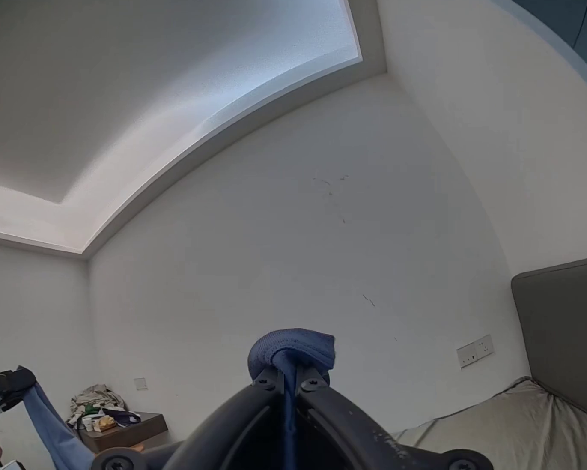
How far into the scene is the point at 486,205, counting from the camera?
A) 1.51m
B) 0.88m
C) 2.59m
B)
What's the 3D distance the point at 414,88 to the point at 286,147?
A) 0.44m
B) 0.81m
B)
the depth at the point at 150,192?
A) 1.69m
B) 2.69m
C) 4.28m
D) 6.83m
A)
